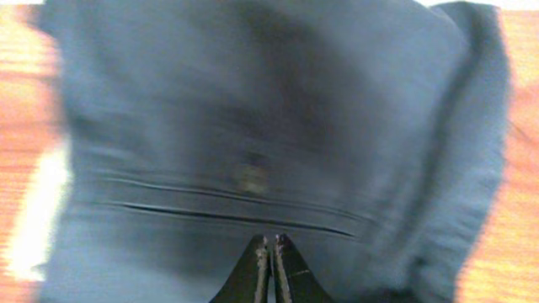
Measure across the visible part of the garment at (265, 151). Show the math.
Actual size ≈ 35.2 cm
Edges: (72, 151), (502, 151)
Apparent size = 502 - 72 = 430 px
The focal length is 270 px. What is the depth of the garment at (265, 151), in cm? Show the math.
Distance = focal length * actual size / apparent size = 270 * 35.2 / 430 = 22.1 cm
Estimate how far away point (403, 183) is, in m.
0.219
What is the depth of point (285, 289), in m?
0.061
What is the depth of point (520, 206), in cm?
20.3
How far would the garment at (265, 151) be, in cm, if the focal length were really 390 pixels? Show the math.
Distance = focal length * actual size / apparent size = 390 * 35.2 / 430 = 31.9 cm
